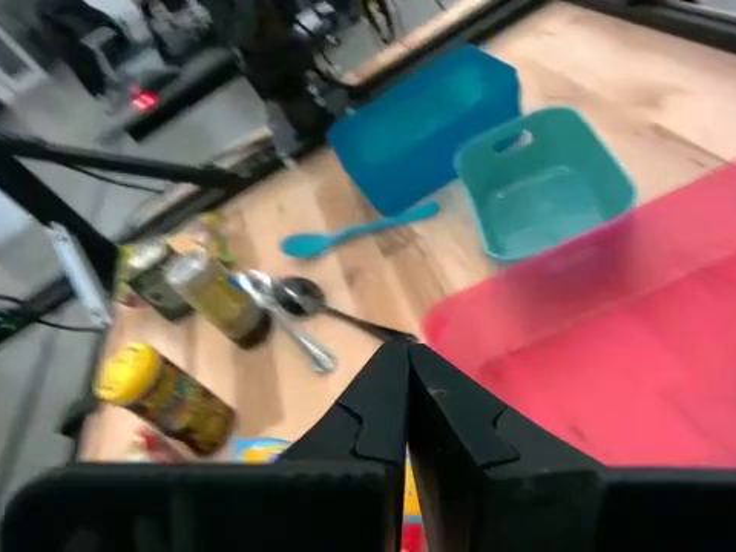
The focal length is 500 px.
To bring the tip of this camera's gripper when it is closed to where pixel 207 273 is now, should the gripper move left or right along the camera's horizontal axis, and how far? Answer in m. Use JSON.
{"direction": "left", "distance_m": 0.147}

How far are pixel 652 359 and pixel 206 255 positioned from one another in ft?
1.133

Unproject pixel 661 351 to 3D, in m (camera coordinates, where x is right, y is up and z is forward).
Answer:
(0.180, -0.046, 0.307)

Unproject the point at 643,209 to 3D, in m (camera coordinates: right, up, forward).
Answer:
(0.164, 0.040, 0.300)

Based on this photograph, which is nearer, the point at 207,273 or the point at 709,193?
the point at 709,193

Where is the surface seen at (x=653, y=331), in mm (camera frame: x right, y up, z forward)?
(181, -35, 317)

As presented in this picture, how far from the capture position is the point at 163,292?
550 millimetres

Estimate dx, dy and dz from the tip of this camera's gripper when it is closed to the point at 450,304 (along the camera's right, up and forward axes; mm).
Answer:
(43, 2, 208)

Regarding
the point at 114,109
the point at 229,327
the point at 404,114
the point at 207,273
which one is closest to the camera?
the point at 207,273

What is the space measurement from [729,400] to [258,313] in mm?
365

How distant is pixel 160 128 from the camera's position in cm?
105.8

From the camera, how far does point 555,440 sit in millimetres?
65

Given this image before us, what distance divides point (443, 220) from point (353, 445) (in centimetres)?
43.0

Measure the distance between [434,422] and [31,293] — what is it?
0.896m

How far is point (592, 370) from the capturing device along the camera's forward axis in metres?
0.319

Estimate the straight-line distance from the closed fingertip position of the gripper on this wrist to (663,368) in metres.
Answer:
0.257

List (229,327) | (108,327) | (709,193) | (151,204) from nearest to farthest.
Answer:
(709,193)
(229,327)
(108,327)
(151,204)

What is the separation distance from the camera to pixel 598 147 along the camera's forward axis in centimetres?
36.7

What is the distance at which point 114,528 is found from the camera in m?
0.036

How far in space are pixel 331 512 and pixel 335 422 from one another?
1.34 inches

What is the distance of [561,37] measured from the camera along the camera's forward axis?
60.2 centimetres

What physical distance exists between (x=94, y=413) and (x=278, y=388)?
247 millimetres

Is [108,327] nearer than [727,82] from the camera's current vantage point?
No

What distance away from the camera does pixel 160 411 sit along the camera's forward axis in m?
0.373

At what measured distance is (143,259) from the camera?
533 millimetres

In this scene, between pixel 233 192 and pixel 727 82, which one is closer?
pixel 727 82

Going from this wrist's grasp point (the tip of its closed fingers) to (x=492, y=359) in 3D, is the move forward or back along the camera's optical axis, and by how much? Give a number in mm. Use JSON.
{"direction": "forward", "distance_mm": 237}
